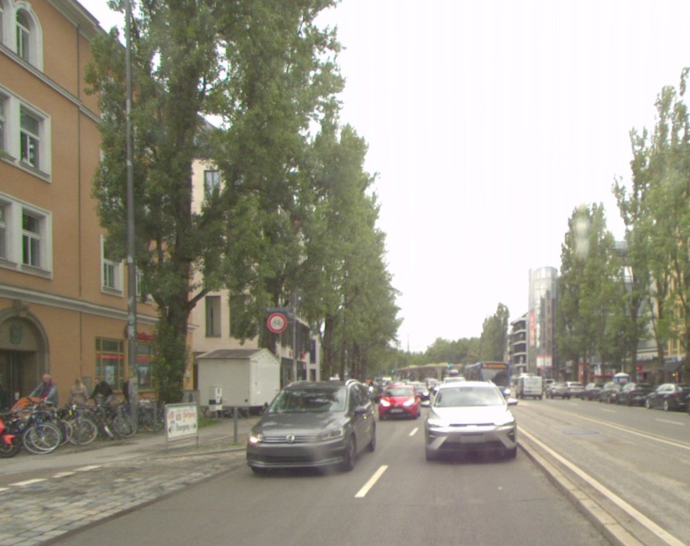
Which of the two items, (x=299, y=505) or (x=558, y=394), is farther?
(x=558, y=394)

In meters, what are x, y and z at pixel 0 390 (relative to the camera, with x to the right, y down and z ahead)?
(-10.65, 3.93, 20.49)

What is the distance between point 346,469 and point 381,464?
6.89 ft

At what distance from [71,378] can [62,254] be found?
4.91 m

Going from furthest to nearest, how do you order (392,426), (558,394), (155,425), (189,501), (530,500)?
(558,394)
(392,426)
(155,425)
(189,501)
(530,500)

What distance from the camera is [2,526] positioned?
24.2ft

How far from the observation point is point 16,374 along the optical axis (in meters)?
24.1

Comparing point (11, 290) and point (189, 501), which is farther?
point (11, 290)

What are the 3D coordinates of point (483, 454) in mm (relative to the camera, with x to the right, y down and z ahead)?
(2664, 3387, 10248)

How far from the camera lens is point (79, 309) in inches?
1048

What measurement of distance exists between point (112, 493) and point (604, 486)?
748cm

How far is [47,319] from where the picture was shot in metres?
24.8

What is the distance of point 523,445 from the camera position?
41.2 feet

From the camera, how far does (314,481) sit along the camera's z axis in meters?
9.71

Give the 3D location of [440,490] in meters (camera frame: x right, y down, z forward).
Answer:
(1.45, 3.24, 8.18)

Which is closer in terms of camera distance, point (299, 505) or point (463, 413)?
point (299, 505)

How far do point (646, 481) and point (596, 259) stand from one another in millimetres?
59131

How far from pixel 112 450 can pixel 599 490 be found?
39.8 feet

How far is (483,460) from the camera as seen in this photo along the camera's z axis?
11.2m

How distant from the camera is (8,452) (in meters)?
13.1

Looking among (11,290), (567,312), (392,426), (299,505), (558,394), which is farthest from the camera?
(567,312)

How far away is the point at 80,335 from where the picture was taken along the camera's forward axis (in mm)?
26586

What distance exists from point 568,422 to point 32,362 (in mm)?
20091
